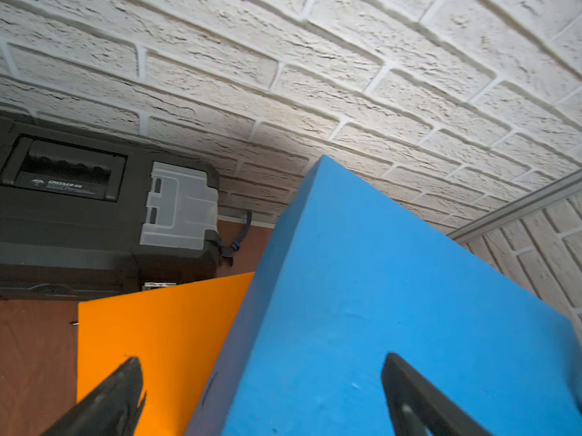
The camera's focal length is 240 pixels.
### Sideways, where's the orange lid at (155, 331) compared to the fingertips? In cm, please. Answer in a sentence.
The TCP must translate sideways to align with the orange lid at (155, 331), by 10.1 centimeters to the left.

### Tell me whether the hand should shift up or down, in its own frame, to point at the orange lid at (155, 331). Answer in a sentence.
For pointing at the orange lid at (155, 331), the required vertical shift in the gripper's own frame is down.

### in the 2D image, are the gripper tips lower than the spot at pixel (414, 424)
No.

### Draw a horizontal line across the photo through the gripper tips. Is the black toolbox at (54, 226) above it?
Yes.

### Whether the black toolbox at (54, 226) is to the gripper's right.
No.

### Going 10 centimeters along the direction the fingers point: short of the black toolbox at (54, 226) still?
Yes.

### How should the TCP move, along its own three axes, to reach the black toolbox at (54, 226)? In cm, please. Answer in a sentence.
Using the gripper's own axes, the move from the fingertips to the black toolbox at (54, 226) is 25.3 centimeters to the left, 4.7 centimeters down and 19.7 centimeters forward.

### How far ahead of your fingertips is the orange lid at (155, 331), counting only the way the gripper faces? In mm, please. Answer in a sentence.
The forward distance from the fingertips along the approach axis to the orange lid at (155, 331) is 96 millimeters.

